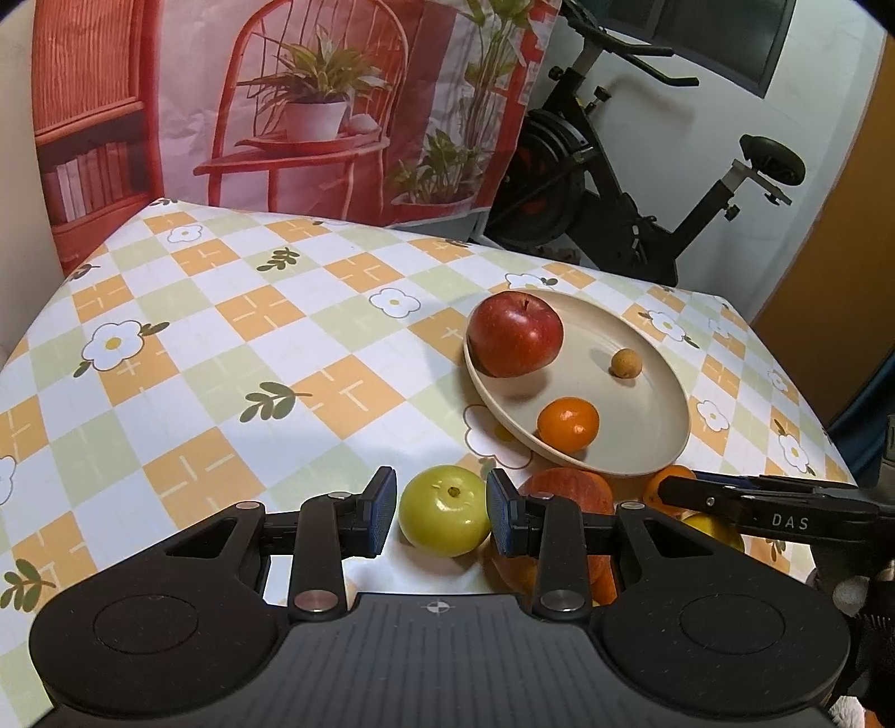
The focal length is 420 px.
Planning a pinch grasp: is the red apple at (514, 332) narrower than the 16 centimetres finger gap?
Yep.
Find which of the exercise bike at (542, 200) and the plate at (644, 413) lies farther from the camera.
exercise bike
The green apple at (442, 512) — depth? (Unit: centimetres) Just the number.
18.9
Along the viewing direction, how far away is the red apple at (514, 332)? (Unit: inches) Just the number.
10.7
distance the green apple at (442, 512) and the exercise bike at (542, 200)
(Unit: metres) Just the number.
1.335
